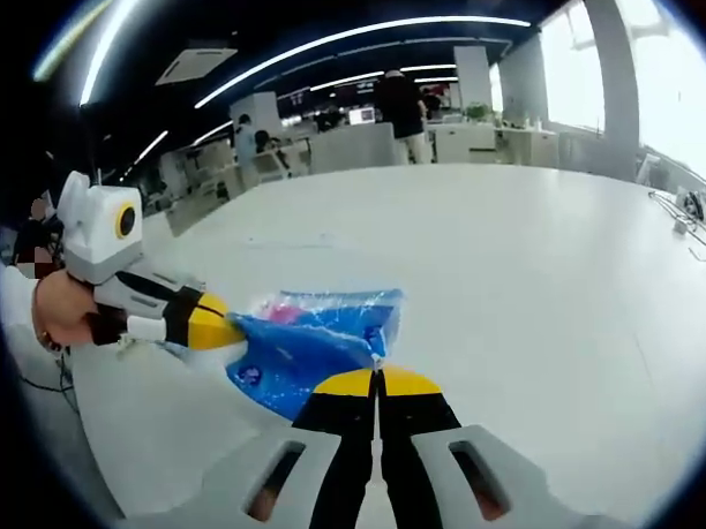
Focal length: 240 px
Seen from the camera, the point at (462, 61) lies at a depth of 139.1 in.
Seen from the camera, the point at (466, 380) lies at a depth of 7.2 in.
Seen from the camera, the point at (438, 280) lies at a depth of 11.9 in.
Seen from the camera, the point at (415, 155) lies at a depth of 94.8 in.
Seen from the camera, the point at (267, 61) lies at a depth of 117.8 in.
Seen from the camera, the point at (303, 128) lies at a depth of 124.6 in.
